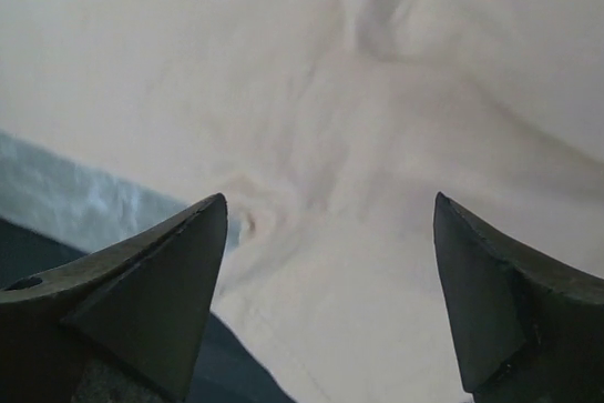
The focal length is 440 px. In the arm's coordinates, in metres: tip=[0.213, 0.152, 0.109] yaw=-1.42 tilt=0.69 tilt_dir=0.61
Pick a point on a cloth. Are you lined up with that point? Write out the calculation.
Cloth: at (326, 56)
Spot straight below the gripper: (398, 138)
Error right in the picture ≈ -0.041 m
Error up in the picture ≈ 0.044 m
Picture right, in the arm's axes = (cos(yaw), sin(yaw)) = (cos(-1.42), sin(-1.42)) = (0.150, -0.989)
Picture up, in the arm's axes = (-sin(yaw), cos(yaw)) = (0.989, 0.150)
Move = error right × picture right + error up × picture up = -0.041 × (0.150, -0.989) + 0.044 × (0.989, 0.150) = (0.037, 0.047) m
New position = tip + move = (0.213, 0.152) + (0.037, 0.047) = (0.250, 0.199) m
Length of the move = √(0.037² + 0.047²) = 0.060 m
Lined up (within 0.02 m)? 0.060 ≥ 0.02, so no
